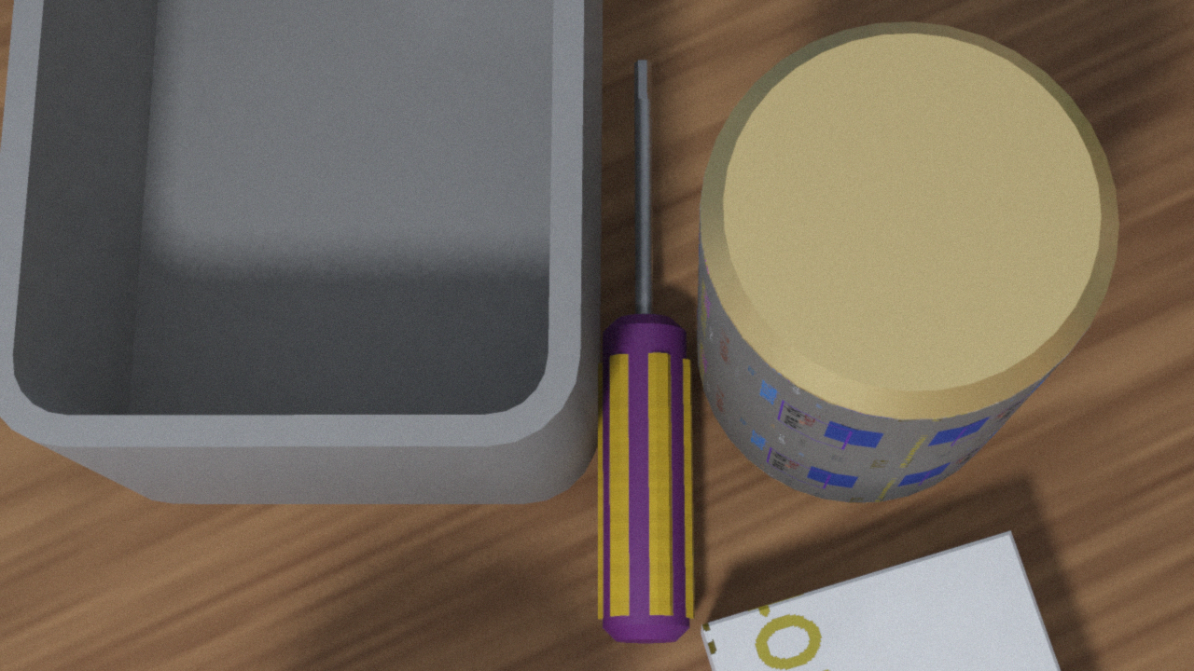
- the can at 895,255 depth (from camera): 312 millimeters
- camera distance difference pixel 131,181 vs pixel 927,453: 79 millimeters
- line length pixel 757,569 to the can at 895,255: 120 millimeters
- estimated depth of the screwdriver at 645,443: 397 millimeters
- camera-to-pixel 757,569 distance: 409 millimeters
